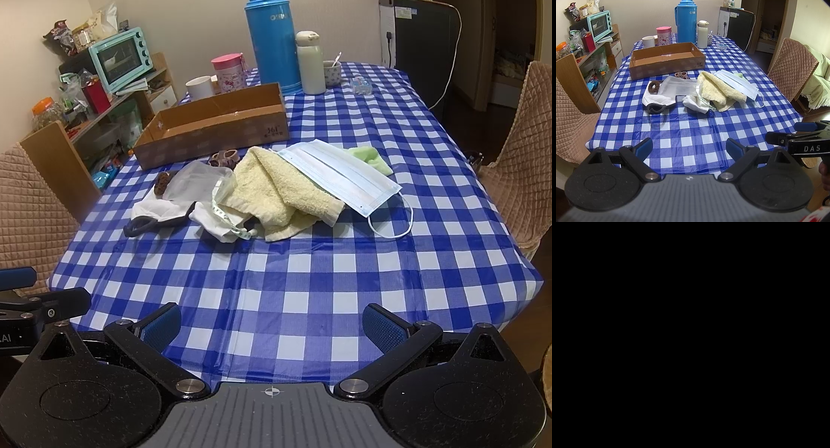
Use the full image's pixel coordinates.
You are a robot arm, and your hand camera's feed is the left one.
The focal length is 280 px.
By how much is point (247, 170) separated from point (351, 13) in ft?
4.14

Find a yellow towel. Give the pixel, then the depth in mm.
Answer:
[283,193], 366 mm

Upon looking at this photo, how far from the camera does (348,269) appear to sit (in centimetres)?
32.7

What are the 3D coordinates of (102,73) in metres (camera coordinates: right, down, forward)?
(-0.810, -0.728, 0.994)

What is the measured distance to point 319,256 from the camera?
34.7cm

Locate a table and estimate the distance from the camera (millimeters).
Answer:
(309, 286), 319 millimeters

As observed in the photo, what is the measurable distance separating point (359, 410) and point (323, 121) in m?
0.62

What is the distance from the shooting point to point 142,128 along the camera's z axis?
4.475 ft

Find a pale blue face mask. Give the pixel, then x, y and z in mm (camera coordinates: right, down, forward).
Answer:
(340, 177), at (90, -65, 380)

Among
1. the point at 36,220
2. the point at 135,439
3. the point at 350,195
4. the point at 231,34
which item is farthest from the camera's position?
the point at 231,34

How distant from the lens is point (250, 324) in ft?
0.97

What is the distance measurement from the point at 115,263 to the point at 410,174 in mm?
507

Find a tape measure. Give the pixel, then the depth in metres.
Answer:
(232, 223), 0.357 metres

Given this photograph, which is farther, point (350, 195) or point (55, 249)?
point (55, 249)

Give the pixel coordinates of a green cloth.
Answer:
[369, 159]

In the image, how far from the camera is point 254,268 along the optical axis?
349 millimetres

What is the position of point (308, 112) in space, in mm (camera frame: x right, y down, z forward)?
(80, -272, 644)

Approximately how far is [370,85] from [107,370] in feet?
2.66

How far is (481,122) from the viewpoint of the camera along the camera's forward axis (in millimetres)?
1981

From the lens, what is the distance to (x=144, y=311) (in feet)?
1.06

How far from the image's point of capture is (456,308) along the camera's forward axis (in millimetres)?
262

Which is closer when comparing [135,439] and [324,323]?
[135,439]
